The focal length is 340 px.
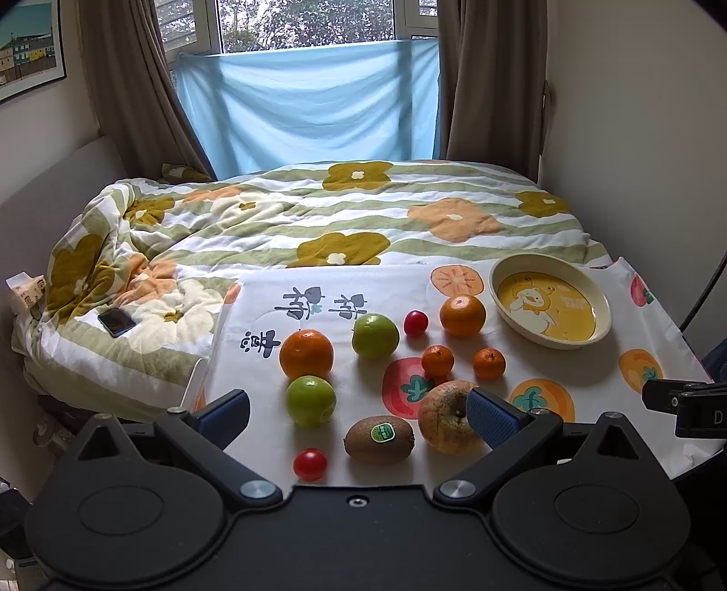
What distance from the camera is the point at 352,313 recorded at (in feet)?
1.53

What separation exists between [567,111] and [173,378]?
1.69 m

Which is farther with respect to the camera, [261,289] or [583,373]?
[261,289]

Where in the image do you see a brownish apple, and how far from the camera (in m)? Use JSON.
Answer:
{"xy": [448, 416], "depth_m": 0.281}

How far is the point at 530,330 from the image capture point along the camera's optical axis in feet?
1.24

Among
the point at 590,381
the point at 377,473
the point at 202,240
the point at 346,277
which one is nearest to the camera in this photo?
the point at 377,473

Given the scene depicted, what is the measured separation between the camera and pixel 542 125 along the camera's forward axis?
124.7 centimetres

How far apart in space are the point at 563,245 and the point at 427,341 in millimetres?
725

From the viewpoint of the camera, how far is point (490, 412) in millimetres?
117

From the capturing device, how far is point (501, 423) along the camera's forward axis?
0.356 ft

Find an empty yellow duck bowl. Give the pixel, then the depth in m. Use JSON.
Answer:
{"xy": [550, 301], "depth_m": 0.453}

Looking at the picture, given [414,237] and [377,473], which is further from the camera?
[414,237]

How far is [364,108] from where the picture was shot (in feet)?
4.76

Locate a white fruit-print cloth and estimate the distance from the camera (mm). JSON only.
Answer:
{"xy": [568, 359], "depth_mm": 380}

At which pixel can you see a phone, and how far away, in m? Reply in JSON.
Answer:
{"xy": [117, 322], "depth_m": 0.751}

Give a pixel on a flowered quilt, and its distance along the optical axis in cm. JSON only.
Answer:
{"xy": [318, 218], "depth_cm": 105.9}

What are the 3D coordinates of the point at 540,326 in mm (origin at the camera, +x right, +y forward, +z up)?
(250, 418, -15)

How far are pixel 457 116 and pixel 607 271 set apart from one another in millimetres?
1176

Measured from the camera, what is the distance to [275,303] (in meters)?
0.49

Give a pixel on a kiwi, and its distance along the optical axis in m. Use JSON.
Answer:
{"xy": [378, 439], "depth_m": 0.291}

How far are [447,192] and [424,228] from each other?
0.29 metres

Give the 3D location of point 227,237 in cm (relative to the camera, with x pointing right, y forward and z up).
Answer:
(-41.8, 101.5, 24.8)

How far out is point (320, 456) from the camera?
11.72 inches
